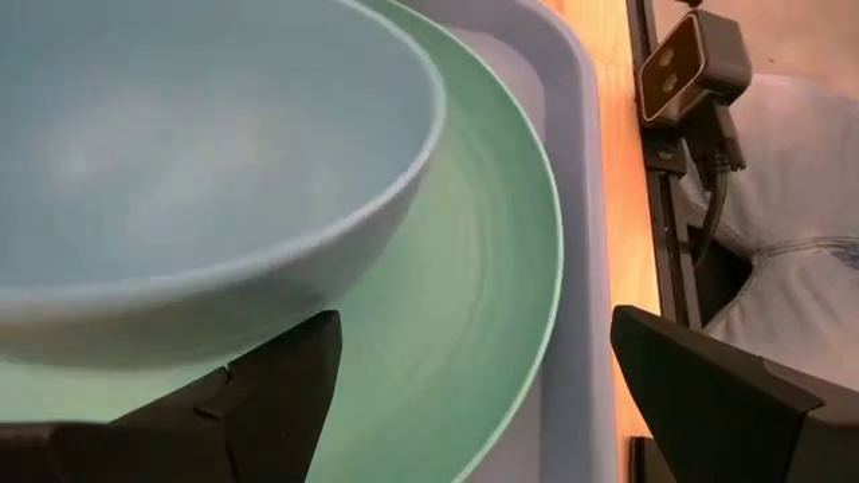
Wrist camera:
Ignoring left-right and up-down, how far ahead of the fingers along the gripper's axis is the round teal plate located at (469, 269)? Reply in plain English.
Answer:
The axial distance from the jaws to the round teal plate located at (469, 269) is 7 cm.
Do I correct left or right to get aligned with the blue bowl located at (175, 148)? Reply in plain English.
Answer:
To grasp the blue bowl located at (175, 148), the jaws have to slide left.
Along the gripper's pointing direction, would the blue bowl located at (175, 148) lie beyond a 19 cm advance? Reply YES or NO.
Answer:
NO.
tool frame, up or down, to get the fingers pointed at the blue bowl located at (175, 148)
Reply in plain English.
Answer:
To aim directly at the blue bowl located at (175, 148), the end effector must shift, in its own frame, up.
